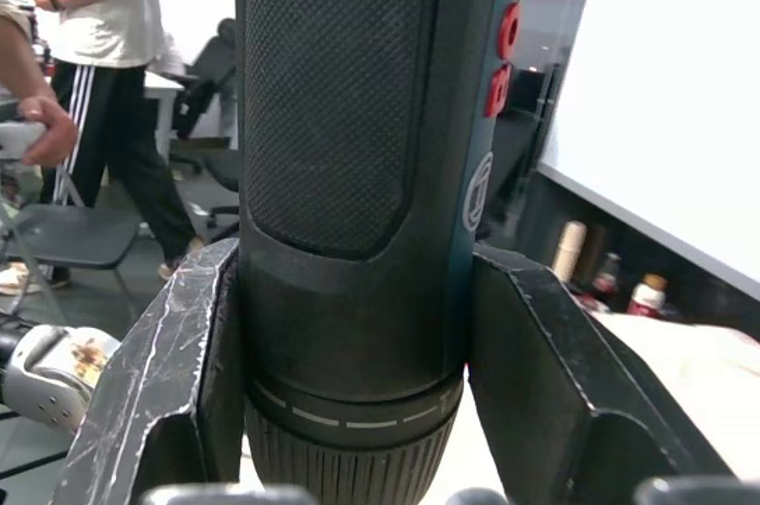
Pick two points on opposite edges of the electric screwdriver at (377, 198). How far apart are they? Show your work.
True span ≈ 3.4 cm
Endpoints: (240, 198), (485, 198)
Span in the image = 485 - 240 = 245 px
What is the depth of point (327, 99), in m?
0.067
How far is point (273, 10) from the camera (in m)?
0.067
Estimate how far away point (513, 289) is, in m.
0.075
